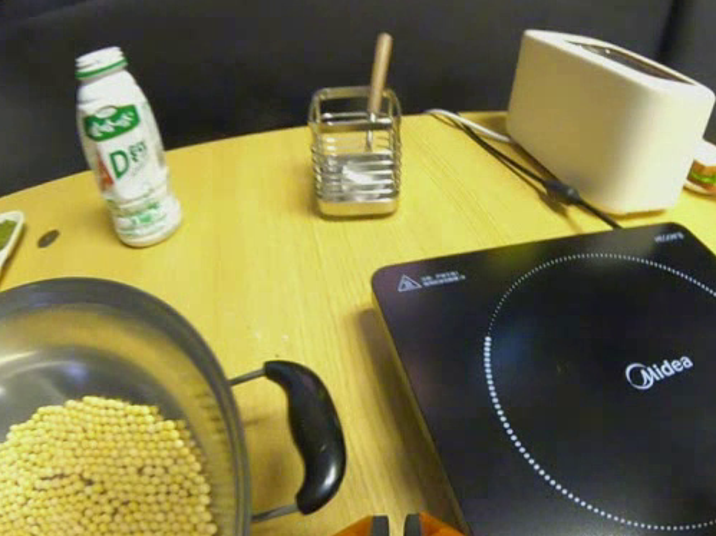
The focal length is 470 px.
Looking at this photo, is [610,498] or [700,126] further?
[700,126]

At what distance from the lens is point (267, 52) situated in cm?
58.4

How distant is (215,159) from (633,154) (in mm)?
452

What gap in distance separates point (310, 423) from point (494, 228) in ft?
0.927

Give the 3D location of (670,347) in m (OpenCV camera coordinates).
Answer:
(0.180, 0.048, 0.217)

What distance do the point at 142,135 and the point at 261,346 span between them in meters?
0.222

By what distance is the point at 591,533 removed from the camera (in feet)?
0.472

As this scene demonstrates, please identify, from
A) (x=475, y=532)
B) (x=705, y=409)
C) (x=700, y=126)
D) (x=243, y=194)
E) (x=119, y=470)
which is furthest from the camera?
(x=243, y=194)

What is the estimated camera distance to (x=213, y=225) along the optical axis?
1.369 feet

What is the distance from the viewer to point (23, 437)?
22.6 centimetres

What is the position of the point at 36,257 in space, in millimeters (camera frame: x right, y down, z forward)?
(-337, -22, 397)

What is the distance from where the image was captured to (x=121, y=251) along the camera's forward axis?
0.397m

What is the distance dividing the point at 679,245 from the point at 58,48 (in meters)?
0.751

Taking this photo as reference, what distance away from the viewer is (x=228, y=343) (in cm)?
30.5

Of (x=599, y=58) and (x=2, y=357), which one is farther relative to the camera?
(x=599, y=58)

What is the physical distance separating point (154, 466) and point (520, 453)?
0.198 m

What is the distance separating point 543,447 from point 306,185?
367 mm

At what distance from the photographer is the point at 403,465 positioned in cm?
22.8

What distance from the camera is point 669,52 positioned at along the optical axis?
0.724 meters

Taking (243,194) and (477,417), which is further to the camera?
(243,194)

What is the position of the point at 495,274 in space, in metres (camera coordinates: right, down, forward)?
(0.083, 0.004, 0.270)

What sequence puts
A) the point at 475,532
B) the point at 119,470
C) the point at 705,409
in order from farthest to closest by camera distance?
1. the point at 119,470
2. the point at 705,409
3. the point at 475,532

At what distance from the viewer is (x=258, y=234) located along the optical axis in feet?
1.318
